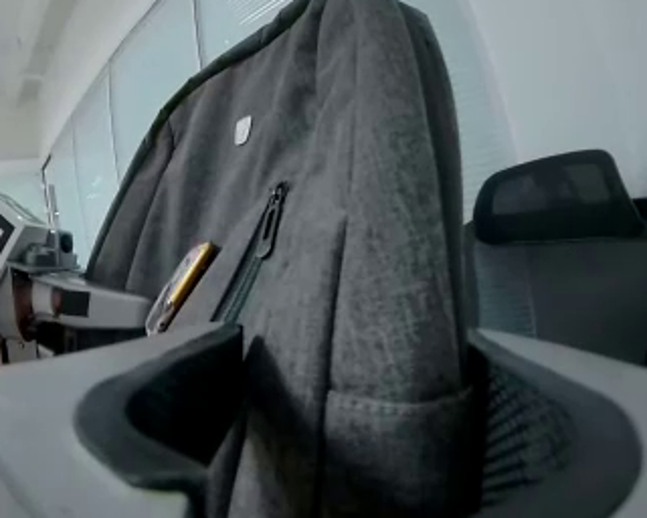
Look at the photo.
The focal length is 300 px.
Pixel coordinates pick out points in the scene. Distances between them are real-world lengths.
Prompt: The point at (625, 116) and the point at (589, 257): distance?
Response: approximately 35.8 cm

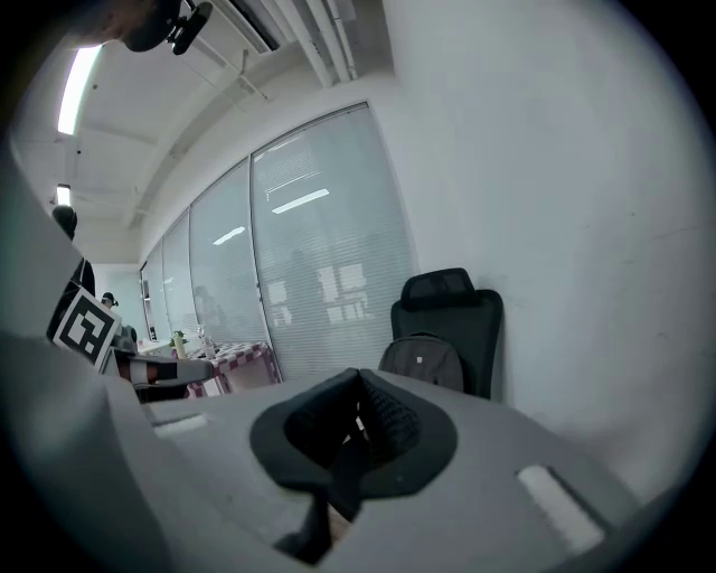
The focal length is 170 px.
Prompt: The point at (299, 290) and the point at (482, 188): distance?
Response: approximately 112.6 cm

